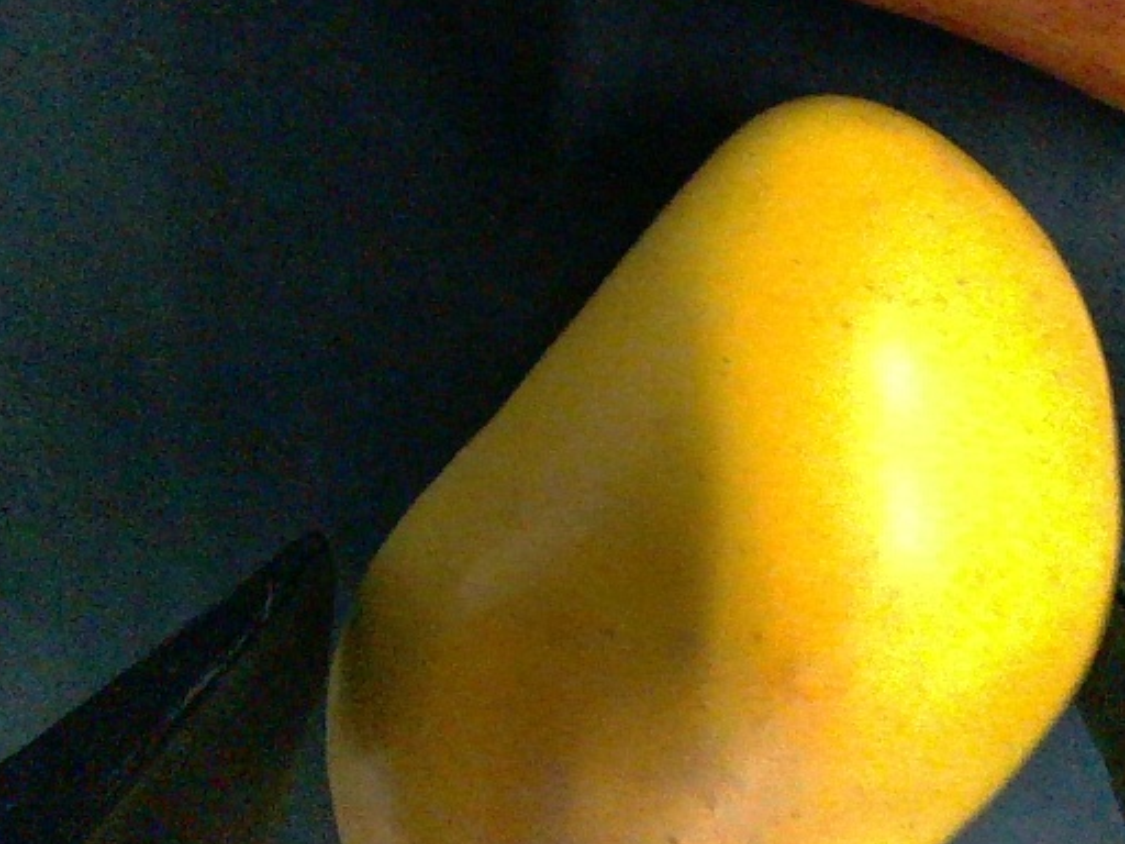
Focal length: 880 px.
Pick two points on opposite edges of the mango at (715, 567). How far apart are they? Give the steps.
Real size ≈ 5.8 cm
Edges: (514, 395), (988, 801)
Size in pixels = √((988 − 514)² + (801 − 395)²) = 624 px
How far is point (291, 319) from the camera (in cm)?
13.3
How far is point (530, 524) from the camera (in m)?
0.078
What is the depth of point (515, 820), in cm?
7.8
